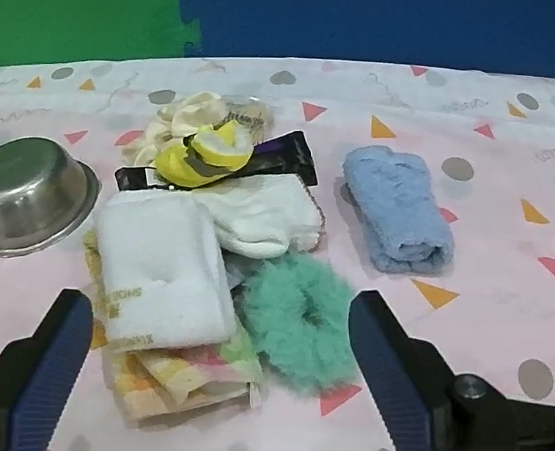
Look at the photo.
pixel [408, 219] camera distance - 0.296 m
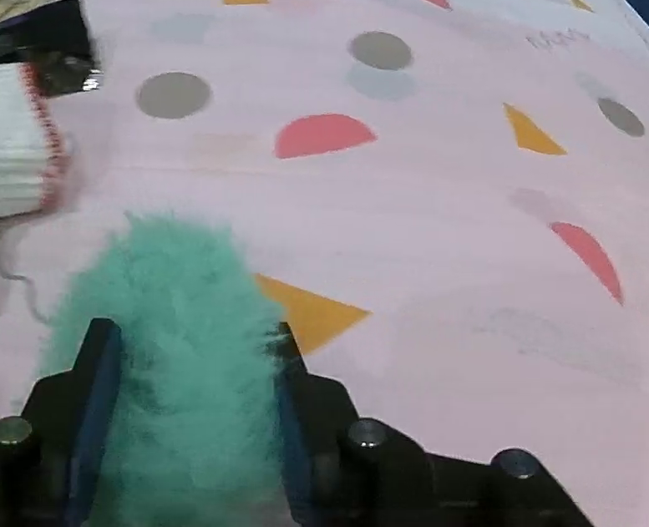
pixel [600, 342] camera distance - 0.158 m
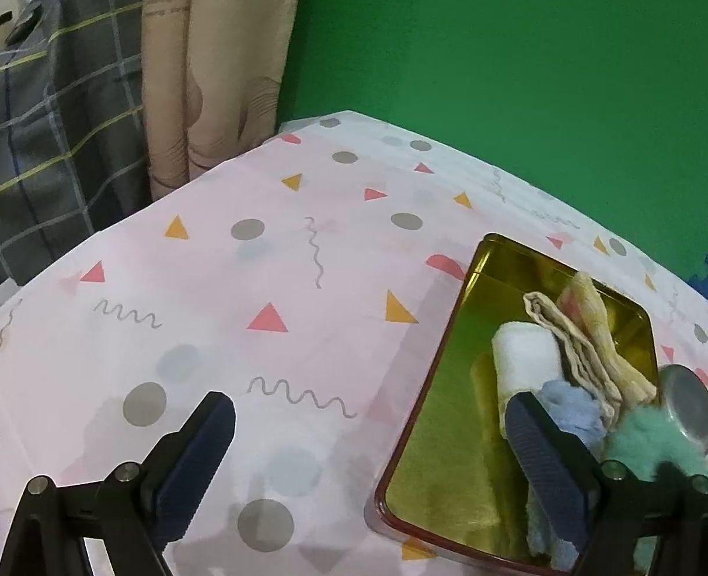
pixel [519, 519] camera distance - 0.173 m
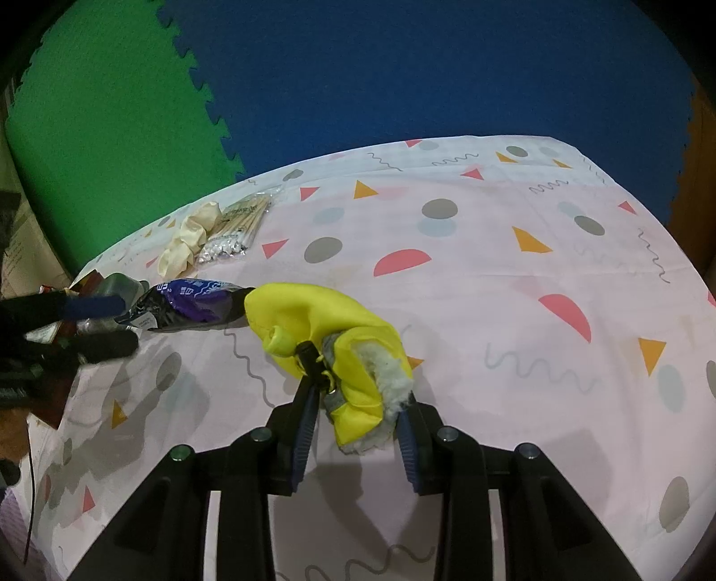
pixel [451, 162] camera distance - 0.278 m
